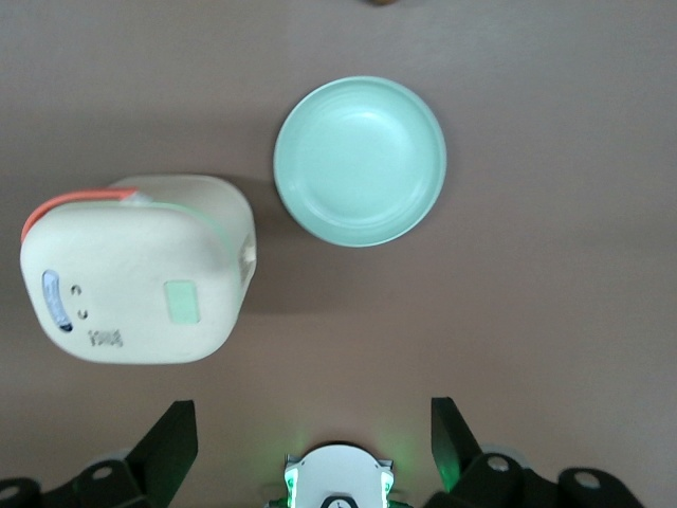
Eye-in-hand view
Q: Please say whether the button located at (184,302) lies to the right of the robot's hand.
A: no
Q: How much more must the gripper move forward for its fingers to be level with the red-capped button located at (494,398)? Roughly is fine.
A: I can't find the red-capped button in this picture.
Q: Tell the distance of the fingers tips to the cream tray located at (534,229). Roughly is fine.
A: This image doesn't seem to have a cream tray in it.
